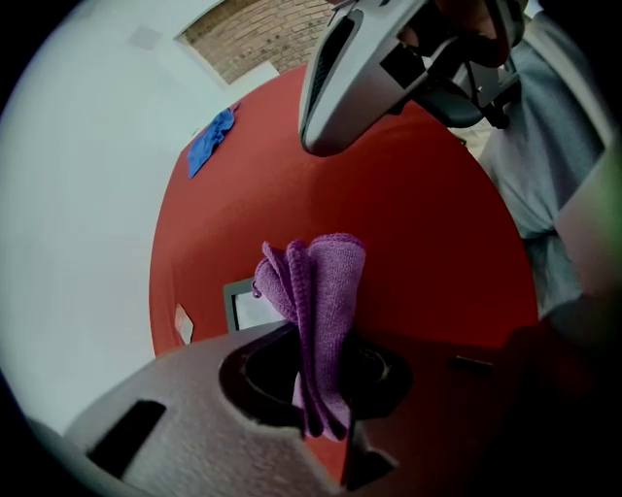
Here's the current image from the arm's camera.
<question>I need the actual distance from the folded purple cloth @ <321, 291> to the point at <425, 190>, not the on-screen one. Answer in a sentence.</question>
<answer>The actual distance between the folded purple cloth @ <321, 291> and the point at <425, 190> is close to 5.8 inches.</answer>
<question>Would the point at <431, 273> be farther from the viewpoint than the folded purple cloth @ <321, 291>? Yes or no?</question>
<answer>yes</answer>
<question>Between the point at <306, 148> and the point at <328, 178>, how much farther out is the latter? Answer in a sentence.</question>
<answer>The distance from the camera to the point at <328, 178> minus the distance to the point at <306, 148> comes out to 3.5 inches.</answer>
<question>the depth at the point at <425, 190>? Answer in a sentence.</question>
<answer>Looking through the camera, the point at <425, 190> is about 5.0 inches away.</answer>
